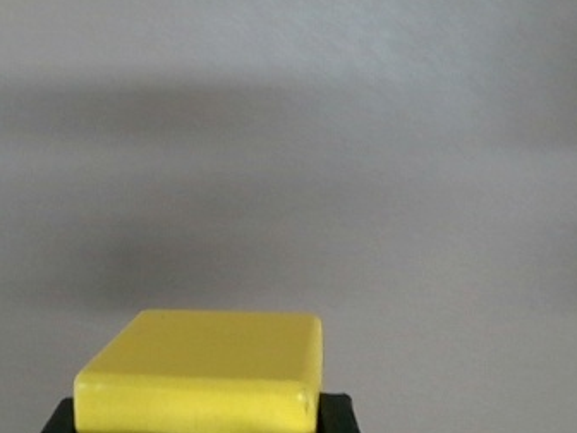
Query: Could you check which is nearer to the camera, the yellow block at (196, 408) or the spot at (419, 31)? Reply in plain English.
Result: Measured from the camera, the closer of the yellow block at (196, 408) and the spot at (419, 31) is the yellow block at (196, 408).
Query: What depth does the camera see the spot at (320, 67) at? Reply in plain English.
Result: From the lens, the spot at (320, 67) is about 344 mm away.
Query: What depth would a depth sensor at the camera report for the spot at (560, 341)? Reply in plain English.
Result: Along the camera's viewing axis, the spot at (560, 341) is 382 mm out.
Query: Work out how far the spot at (66, 79) is from the camera's viewpoint. Reply in plain English.
Result: The distance between the camera and the spot at (66, 79) comes out to 339 mm.
Query: Between the yellow block at (196, 408) and the spot at (423, 332), what's the distance? Reply in plain English.
Result: Measured point to point, the yellow block at (196, 408) and the spot at (423, 332) are 259 mm apart.
Query: How far do you reckon the spot at (66, 79) is from the spot at (540, 234)? Reply in plain English.
Result: The Euclidean distance from the spot at (66, 79) to the spot at (540, 234) measures 266 mm.
Query: does the camera sit more than 150 mm from the spot at (540, 234)
Result: Yes
Query: Compute the depth of the spot at (423, 332) in camera coordinates. Reply in plain English.
Result: In this image, the depth of the spot at (423, 332) is roughly 378 mm.
